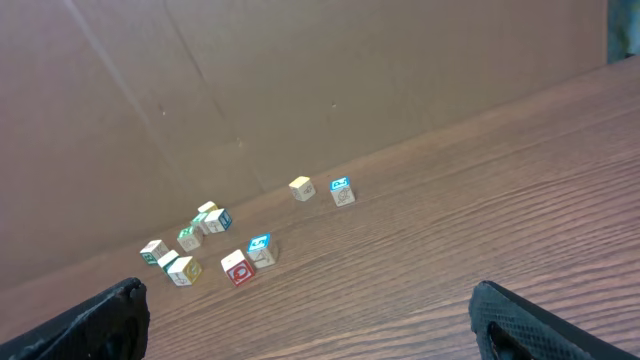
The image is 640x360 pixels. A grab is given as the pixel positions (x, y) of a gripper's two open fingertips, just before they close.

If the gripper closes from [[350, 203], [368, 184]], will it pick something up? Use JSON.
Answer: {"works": false, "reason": "slips"}

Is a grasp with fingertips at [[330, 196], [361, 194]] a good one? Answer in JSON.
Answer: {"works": true}

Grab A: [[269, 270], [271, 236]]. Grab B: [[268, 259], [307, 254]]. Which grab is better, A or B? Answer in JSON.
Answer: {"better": "A", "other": "finger_hits_object"}

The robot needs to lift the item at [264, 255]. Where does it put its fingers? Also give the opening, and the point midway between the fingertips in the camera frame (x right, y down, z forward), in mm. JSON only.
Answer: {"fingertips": [[269, 271], [278, 233]], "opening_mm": 80, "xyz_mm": [-58, 99, 445]}

